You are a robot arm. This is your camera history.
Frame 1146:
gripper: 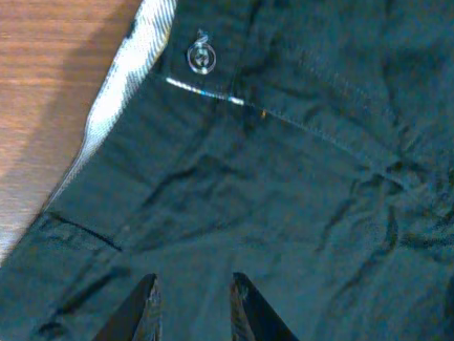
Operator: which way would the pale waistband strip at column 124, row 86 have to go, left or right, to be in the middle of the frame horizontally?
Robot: right
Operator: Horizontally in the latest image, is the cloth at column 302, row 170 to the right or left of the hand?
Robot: right
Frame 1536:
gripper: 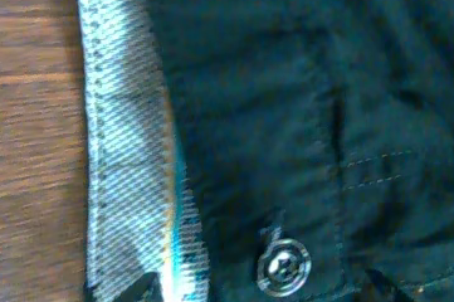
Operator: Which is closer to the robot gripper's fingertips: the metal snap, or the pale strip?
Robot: the metal snap
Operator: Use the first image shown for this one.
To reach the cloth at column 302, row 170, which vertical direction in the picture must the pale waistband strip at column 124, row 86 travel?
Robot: down
